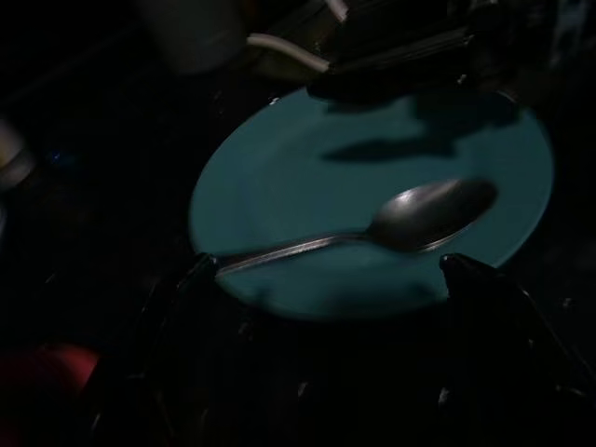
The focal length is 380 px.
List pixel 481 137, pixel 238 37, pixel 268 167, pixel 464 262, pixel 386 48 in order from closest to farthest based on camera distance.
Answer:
pixel 464 262 → pixel 386 48 → pixel 481 137 → pixel 268 167 → pixel 238 37

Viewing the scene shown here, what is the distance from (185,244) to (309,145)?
0.108 metres

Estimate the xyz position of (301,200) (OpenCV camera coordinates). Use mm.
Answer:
(0, -12, 231)

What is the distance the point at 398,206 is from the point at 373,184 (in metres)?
0.030

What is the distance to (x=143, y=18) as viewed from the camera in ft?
1.360

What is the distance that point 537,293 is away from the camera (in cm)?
15.2

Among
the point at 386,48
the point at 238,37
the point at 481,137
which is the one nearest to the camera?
the point at 386,48

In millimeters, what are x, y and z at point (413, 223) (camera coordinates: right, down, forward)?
(54, 2, 184)

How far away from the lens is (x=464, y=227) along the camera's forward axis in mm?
172

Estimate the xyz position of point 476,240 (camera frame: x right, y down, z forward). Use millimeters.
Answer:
(76, 9, 163)

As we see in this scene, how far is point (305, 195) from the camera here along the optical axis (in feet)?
0.765

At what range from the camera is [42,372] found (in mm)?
184

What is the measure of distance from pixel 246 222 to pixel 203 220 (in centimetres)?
2.6

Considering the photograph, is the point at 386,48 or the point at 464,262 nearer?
the point at 464,262

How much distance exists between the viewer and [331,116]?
0.274 meters

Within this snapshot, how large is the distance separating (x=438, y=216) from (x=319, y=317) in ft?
0.251

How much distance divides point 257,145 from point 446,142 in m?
0.128

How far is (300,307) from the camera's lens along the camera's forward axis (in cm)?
16.2

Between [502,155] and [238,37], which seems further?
[238,37]

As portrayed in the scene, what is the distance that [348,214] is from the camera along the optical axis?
0.685ft

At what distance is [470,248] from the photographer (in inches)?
6.36

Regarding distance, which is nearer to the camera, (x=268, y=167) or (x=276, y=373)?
(x=276, y=373)

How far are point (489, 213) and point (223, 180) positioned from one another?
0.161 meters
